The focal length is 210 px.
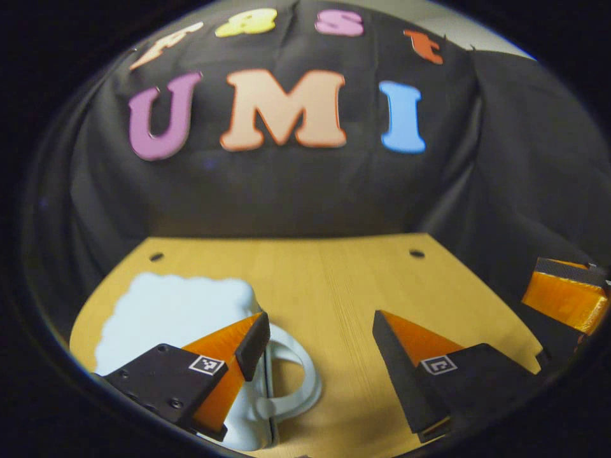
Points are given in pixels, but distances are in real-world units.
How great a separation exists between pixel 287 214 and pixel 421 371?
0.579 meters

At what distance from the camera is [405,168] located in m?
0.576

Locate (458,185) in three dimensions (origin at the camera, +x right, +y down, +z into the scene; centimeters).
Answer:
(58.7, -19.9, 61.0)

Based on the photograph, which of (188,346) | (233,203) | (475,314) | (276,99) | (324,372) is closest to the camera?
(188,346)

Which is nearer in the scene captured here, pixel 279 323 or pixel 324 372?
pixel 324 372

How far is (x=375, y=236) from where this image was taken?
26.60 inches

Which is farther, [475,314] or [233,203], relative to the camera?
[233,203]

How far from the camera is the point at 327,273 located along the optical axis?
48.7 cm

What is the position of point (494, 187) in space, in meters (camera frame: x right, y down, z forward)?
(0.762, -0.200, 0.542)

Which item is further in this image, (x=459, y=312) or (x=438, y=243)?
(x=438, y=243)

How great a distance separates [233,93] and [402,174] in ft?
1.922

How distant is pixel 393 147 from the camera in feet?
1.782

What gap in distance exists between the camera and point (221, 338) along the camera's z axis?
0.097 metres

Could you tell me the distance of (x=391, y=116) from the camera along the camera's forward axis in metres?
0.498

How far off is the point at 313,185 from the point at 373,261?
30.0 centimetres

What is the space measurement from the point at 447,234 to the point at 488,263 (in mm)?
264

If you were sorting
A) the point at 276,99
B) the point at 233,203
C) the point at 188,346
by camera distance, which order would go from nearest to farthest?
1. the point at 188,346
2. the point at 276,99
3. the point at 233,203

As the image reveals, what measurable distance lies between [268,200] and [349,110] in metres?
0.383

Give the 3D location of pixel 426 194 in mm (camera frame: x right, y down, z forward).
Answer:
(431, -143, 629)

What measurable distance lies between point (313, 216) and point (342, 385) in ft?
1.684

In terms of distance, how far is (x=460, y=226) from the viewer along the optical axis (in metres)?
0.636

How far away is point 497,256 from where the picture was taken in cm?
56.5

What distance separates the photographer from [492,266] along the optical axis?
0.580 metres
